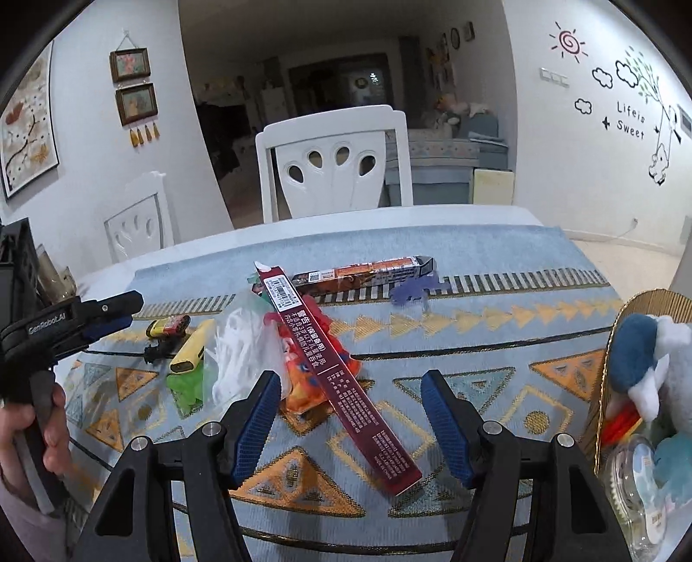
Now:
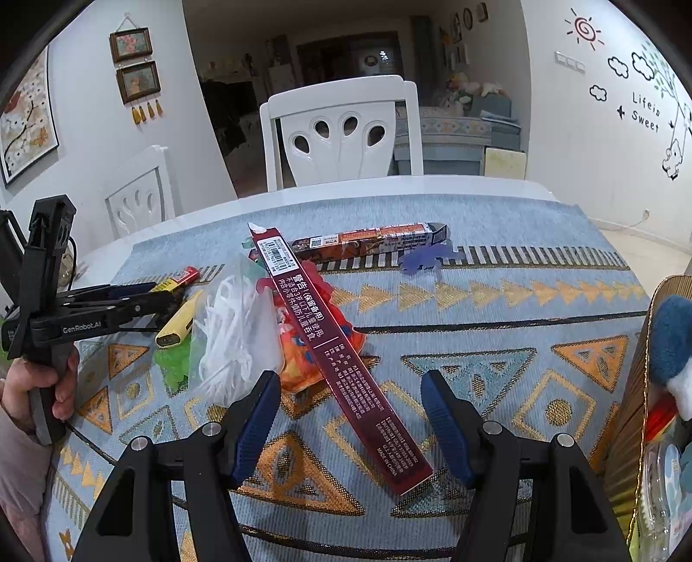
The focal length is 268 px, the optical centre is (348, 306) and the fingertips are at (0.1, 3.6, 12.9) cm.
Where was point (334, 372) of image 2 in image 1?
[336, 394]
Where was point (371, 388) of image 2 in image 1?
[367, 406]
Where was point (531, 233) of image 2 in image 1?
[513, 259]
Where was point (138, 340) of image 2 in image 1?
[147, 365]
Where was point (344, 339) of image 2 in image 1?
[343, 365]
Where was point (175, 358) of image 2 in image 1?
[188, 383]
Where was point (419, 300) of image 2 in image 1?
[408, 329]
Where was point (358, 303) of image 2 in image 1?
[354, 333]
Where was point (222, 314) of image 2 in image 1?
[232, 344]
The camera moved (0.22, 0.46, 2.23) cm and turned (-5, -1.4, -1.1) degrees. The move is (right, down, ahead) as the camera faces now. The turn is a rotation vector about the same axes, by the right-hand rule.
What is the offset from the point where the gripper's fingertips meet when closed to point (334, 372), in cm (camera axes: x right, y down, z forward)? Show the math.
Same point in image 1: (336, 394)
Lens distortion: small
With the camera's turn undone = (336, 394) rotated by (5, 1.4, 1.1) degrees = (341, 369)
Shift in x = 341 - 334 = 7 px, too small to triangulate
Depth ≈ 11.5 cm
Right of the camera = (x - centre x) · depth / focal length = (334 - 348) · 11.5 / 268 = -0.6 cm
Down from the camera = (y - centre y) · depth / focal length = (372 - 306) · 11.5 / 268 = 2.8 cm
Offset = (right, down, depth) - fingertips = (-0.6, 2.8, 11.5) - (0.1, 3.6, 12.9) = (-0.7, -0.8, -1.4) cm
Would closing now pinch that exact spot? maybe
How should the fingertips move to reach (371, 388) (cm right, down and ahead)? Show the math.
Same point in image 1: (367, 406)
Lens distortion: small
With the camera's turn undone = (367, 406) rotated by (5, 1.4, 1.1) degrees = (371, 381)
Shift in y = 381 - 388 = -7 px, too small to triangulate
Depth ≈ 11.1 cm
Right of the camera = (x - centre x) · depth / focal length = (371 - 348) · 11.1 / 268 = 1.0 cm
Down from the camera = (y - centre y) · depth / focal length = (388 - 306) · 11.1 / 268 = 3.4 cm
Offset = (right, down, depth) - fingertips = (1.0, 3.4, 11.1) - (0.1, 3.6, 12.9) = (0.9, -0.2, -1.8) cm
Would closing now pinch that exact spot? yes
